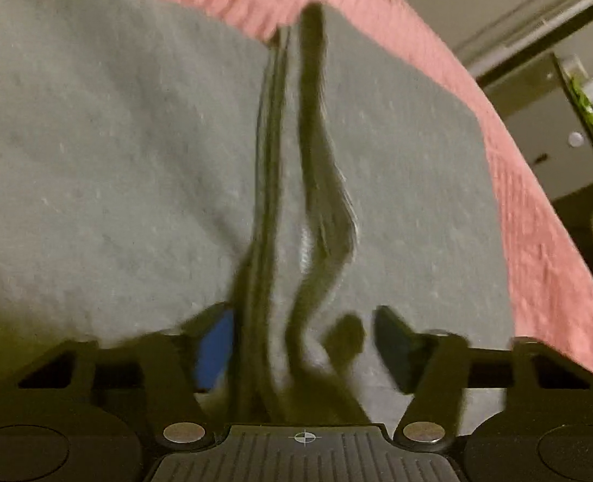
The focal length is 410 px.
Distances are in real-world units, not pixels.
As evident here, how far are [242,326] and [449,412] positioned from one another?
0.079 metres

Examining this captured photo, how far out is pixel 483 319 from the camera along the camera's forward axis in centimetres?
20.6

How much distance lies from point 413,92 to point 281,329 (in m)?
0.188

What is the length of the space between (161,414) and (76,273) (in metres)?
0.061

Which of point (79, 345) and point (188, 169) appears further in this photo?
point (188, 169)

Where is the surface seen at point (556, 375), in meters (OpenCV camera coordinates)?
(0.059, 0.032, 0.076)

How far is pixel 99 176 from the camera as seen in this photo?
0.384 ft

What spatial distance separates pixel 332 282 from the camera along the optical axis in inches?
5.81

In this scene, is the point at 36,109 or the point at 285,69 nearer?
the point at 36,109

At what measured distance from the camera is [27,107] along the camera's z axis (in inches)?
4.16

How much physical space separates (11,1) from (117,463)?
0.161 meters

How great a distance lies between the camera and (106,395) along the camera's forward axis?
7.4 centimetres

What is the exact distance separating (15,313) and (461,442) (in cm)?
11.3

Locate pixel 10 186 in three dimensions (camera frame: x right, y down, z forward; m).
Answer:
(-0.087, -0.015, 0.100)

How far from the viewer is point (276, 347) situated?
0.129 m

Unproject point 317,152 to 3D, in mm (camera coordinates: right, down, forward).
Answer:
(9, -37, 167)

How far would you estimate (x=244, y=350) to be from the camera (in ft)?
0.418

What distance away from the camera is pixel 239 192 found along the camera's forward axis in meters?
0.146

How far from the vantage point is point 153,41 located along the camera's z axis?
141 mm

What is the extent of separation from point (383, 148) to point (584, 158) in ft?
4.854

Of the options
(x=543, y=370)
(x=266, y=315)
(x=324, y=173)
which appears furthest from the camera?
(x=324, y=173)

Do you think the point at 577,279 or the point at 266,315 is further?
the point at 577,279

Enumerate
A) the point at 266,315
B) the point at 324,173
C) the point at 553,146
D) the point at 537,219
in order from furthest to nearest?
the point at 553,146 > the point at 537,219 > the point at 324,173 > the point at 266,315
